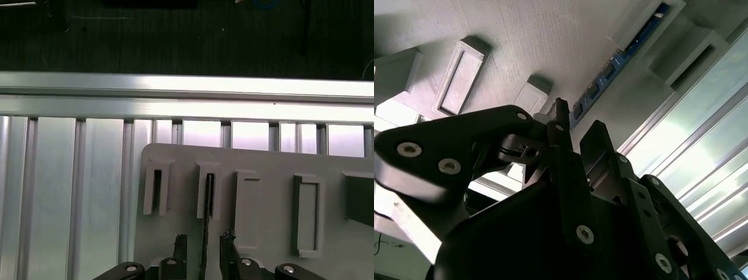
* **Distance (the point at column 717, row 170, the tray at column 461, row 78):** 22.3cm.
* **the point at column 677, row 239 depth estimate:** 9.7cm.
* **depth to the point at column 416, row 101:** 17.3cm.
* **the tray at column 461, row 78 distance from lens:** 15.2cm.
